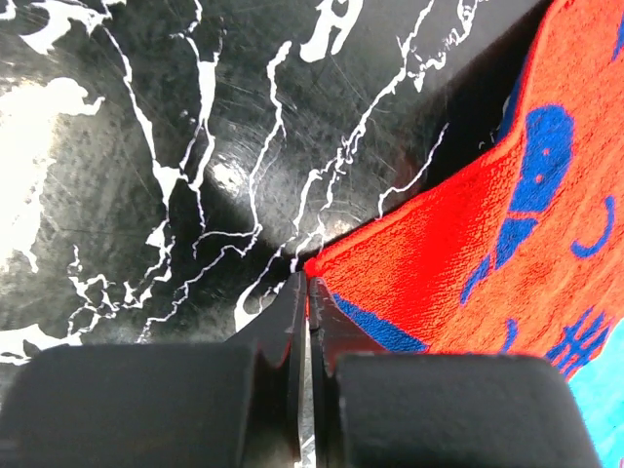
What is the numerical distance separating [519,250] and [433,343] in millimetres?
65

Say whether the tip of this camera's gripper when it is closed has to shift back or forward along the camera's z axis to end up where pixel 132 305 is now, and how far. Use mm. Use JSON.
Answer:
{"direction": "back", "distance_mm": 20}

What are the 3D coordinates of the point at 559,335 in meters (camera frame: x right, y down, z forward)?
(0.154, 0.062, 0.236)

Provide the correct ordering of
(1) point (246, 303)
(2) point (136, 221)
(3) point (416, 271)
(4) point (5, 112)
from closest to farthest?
(4) point (5, 112)
(2) point (136, 221)
(1) point (246, 303)
(3) point (416, 271)

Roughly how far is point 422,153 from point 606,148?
0.118m

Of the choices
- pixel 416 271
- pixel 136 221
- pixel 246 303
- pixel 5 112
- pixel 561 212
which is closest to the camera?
pixel 5 112

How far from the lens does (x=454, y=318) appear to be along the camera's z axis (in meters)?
0.184

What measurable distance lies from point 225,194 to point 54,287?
61mm

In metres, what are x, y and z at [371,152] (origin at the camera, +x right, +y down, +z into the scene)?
(0.023, -0.033, 0.149)

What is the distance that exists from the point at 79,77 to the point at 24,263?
0.187ft

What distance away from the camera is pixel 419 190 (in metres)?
0.164

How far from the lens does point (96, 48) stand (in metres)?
0.104

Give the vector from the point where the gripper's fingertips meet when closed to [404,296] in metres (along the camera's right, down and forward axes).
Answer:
(0.042, 0.007, 0.020)

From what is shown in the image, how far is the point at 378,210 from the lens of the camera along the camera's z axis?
0.519 ft

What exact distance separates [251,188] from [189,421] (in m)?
0.100

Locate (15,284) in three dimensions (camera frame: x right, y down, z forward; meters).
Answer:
(-0.090, 0.014, 0.113)

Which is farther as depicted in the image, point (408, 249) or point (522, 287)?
point (522, 287)

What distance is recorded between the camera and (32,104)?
102mm

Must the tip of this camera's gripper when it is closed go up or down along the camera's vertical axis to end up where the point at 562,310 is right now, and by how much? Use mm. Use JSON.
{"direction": "down", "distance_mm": 25}

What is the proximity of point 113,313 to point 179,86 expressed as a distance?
0.254 ft

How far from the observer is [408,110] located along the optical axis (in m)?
0.150

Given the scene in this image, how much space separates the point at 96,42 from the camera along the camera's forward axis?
10.3 cm

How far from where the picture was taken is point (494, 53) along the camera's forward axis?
15.9 centimetres

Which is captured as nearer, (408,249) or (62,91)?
(62,91)

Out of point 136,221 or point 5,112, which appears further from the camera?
point 136,221

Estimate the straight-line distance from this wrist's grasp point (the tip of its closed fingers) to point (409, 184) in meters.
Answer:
0.060

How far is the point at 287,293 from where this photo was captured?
0.125m
